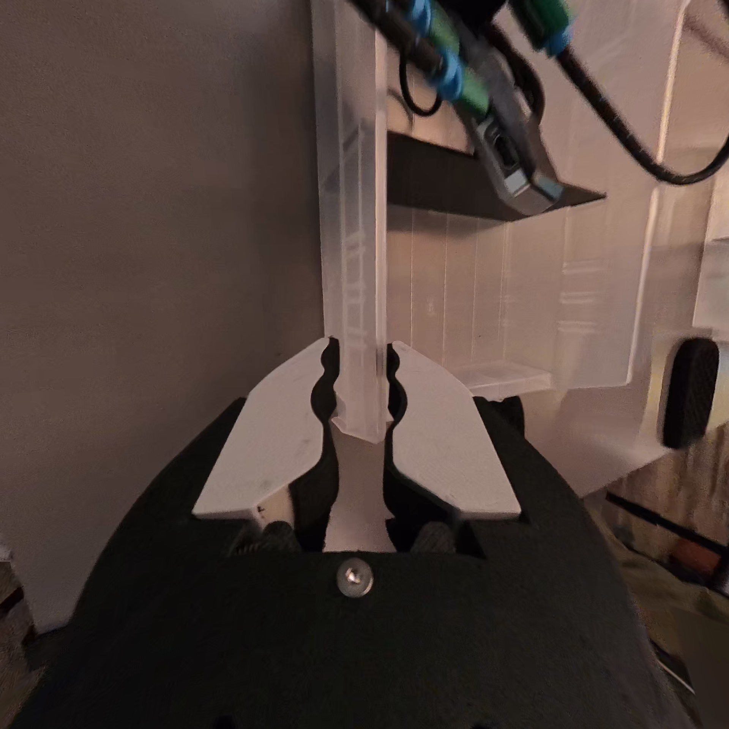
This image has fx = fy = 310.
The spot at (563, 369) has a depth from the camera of 257 mm.
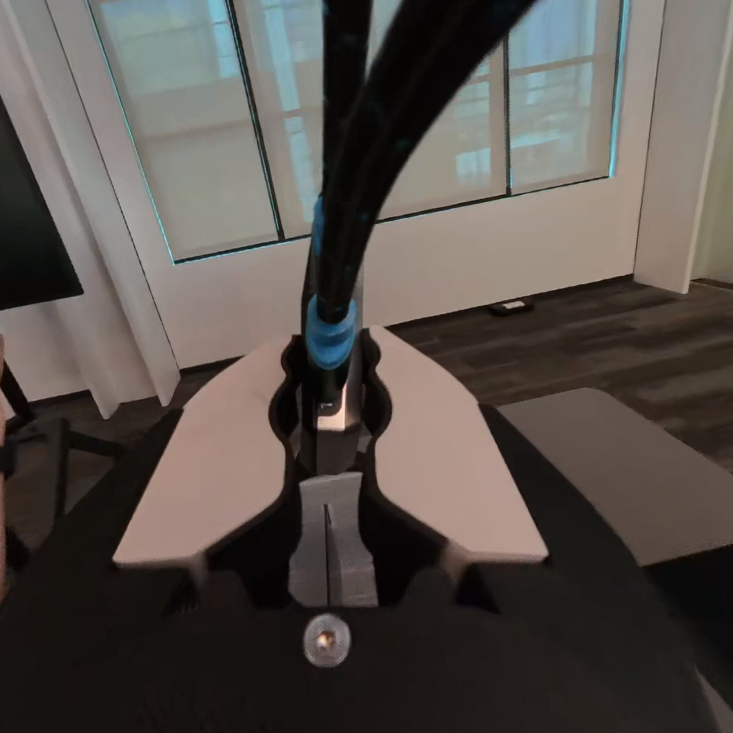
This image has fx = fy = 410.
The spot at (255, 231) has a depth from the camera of 2544 mm.
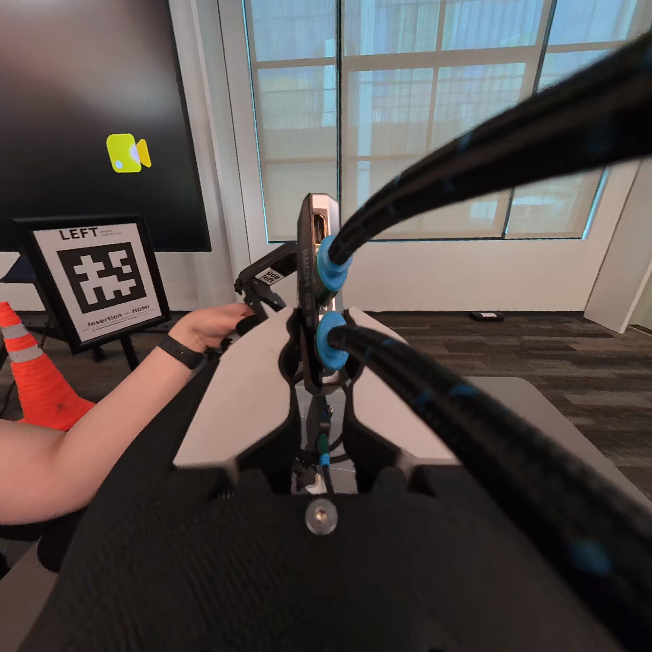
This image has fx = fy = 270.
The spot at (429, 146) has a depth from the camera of 2352 mm.
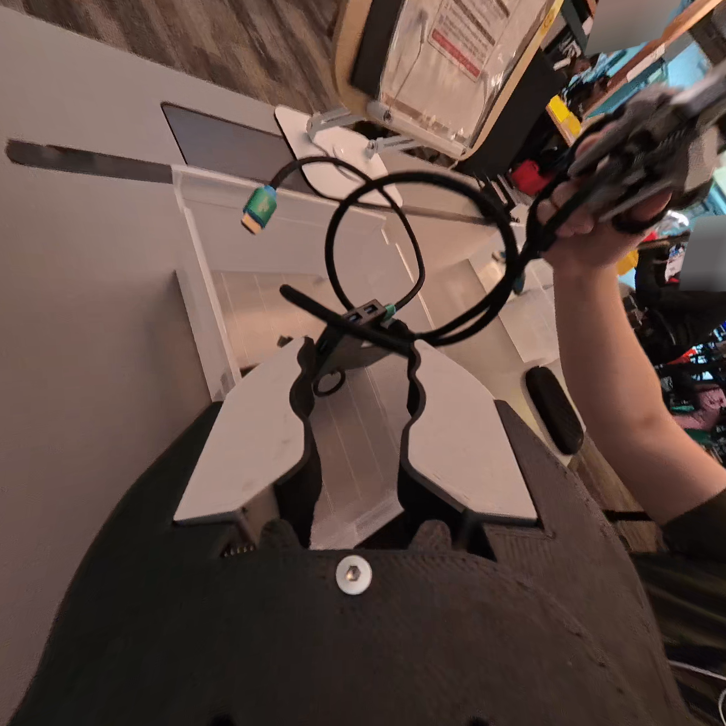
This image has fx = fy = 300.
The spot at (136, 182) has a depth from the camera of 293 mm.
